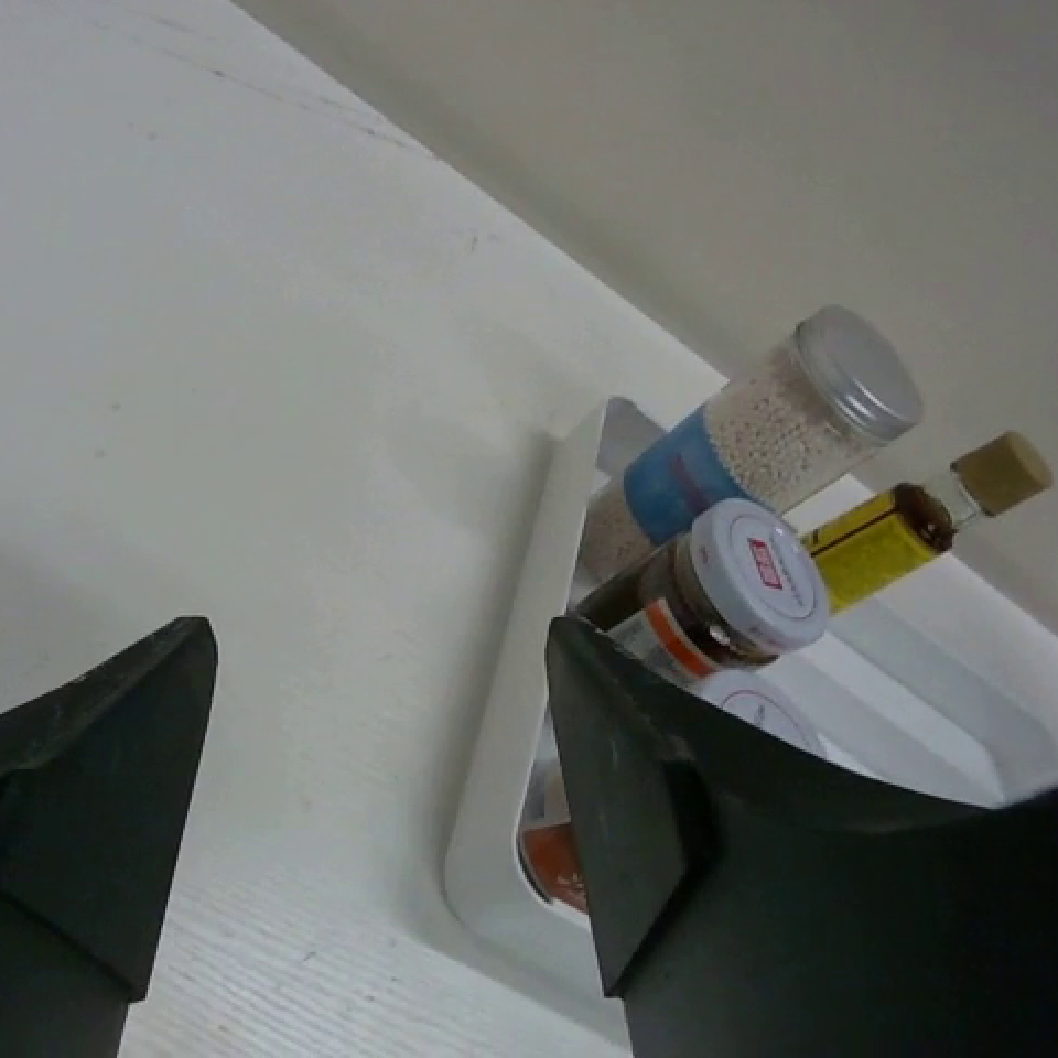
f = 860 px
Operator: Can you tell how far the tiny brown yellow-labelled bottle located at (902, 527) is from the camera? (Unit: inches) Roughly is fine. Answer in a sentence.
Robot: The tiny brown yellow-labelled bottle located at (902, 527) sits 15 inches from the camera.
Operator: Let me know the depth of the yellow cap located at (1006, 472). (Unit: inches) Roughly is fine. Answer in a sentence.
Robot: The depth of the yellow cap located at (1006, 472) is 14 inches.
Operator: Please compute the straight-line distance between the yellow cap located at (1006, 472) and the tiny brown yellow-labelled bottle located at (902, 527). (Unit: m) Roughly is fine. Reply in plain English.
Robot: Straight-line distance, the yellow cap located at (1006, 472) to the tiny brown yellow-labelled bottle located at (902, 527): 0.05 meters.
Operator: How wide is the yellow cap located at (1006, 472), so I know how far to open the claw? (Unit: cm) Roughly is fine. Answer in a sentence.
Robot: The width across the yellow cap located at (1006, 472) works out to 3 centimeters.
